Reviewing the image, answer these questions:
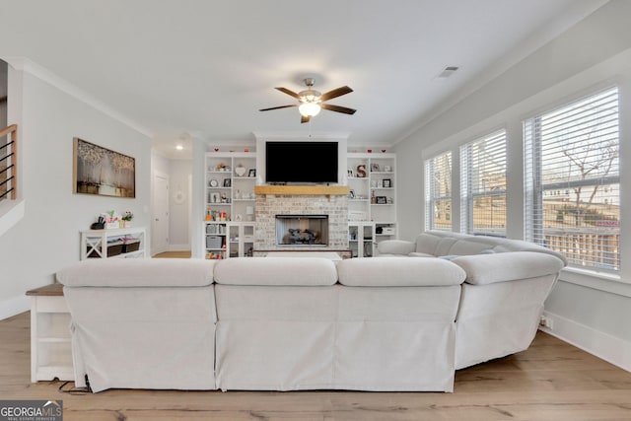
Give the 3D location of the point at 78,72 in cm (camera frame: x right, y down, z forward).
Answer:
(-266, -155, 330)

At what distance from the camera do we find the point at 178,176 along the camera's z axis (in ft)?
26.8

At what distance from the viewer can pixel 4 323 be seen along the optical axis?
2.72 metres

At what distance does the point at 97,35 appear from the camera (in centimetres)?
259

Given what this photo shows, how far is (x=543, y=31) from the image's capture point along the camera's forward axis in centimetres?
252

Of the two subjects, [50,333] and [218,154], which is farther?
[218,154]

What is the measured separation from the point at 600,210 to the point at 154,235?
8.09 meters

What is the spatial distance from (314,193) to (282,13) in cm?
364

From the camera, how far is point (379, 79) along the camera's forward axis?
137 inches

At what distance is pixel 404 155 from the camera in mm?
5984

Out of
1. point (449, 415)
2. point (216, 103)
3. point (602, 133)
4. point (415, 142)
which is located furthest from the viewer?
point (415, 142)

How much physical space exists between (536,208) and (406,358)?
2105 mm

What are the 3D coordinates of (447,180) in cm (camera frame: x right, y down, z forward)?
(200, -45, 447)

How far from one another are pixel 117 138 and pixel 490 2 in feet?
16.9

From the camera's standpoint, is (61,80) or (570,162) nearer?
(570,162)

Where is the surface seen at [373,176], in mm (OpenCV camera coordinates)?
(1286, -747, 6559)

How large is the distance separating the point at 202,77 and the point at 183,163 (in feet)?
17.5

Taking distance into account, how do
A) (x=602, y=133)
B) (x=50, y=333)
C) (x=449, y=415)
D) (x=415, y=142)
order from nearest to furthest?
1. (x=449, y=415)
2. (x=50, y=333)
3. (x=602, y=133)
4. (x=415, y=142)

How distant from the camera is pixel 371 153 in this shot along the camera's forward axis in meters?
6.44

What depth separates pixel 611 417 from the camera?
152 cm

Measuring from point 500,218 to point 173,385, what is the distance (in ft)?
11.3

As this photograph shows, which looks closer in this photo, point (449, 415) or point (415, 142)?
point (449, 415)

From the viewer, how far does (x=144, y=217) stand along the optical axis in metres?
5.54
